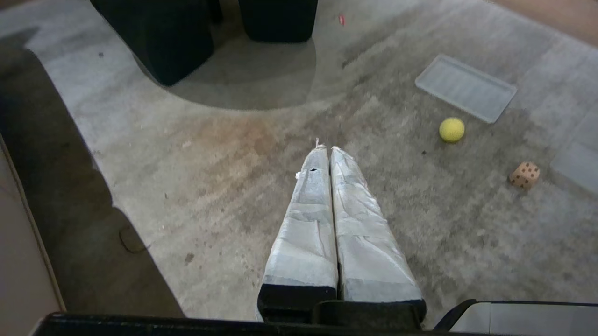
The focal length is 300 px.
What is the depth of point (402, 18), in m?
1.182
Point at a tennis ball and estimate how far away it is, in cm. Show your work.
Position in the image: (451, 131)
Edge pixels: (452, 117), (452, 142)
Span in the image = 142 - 117 = 25 px
Physical span ≈ 6.8 cm
Distance = focal length * physical span / span in the image = 300 * 6.8 / 25 = 81.6 cm
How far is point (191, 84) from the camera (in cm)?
103.4
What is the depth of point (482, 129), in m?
0.890
